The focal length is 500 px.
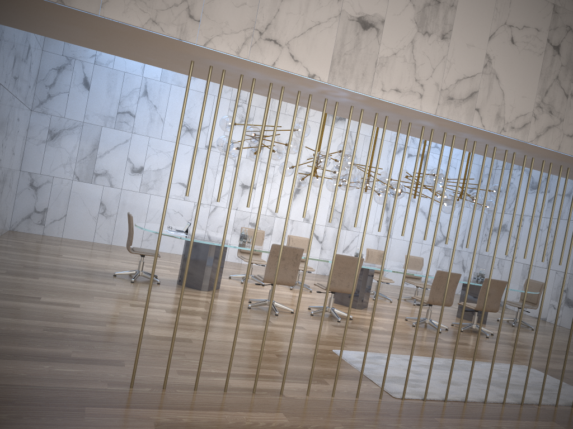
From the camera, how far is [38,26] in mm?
3683

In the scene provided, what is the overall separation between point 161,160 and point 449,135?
7710 millimetres

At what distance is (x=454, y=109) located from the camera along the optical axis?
4.13 m

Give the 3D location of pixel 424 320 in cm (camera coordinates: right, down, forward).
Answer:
(231, 177, 828)

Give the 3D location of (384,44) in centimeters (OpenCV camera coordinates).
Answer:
(76, -132, 386)

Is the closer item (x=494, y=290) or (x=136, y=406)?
(x=136, y=406)

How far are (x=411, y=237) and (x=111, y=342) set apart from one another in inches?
114

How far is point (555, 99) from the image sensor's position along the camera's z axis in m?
4.50

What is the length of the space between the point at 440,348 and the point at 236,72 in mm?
4894

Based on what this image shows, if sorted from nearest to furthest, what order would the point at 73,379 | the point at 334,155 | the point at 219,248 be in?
1. the point at 73,379
2. the point at 219,248
3. the point at 334,155

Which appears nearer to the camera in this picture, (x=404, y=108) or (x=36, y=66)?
(x=404, y=108)

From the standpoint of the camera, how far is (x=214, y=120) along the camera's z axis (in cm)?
372

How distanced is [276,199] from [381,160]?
10.1ft

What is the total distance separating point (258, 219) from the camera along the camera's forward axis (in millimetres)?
3896

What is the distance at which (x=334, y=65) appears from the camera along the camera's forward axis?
373 centimetres

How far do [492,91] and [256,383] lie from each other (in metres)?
3.15

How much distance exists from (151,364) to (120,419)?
1063 mm

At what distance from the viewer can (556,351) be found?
8357 millimetres

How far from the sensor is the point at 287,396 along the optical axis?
4.07 metres

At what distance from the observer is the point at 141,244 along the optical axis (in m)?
11.1

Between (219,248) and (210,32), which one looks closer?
(210,32)

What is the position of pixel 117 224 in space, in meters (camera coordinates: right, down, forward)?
(-3.70, 0.23, 10.89)

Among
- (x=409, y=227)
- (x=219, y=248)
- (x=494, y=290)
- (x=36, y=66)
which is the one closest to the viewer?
(x=219, y=248)
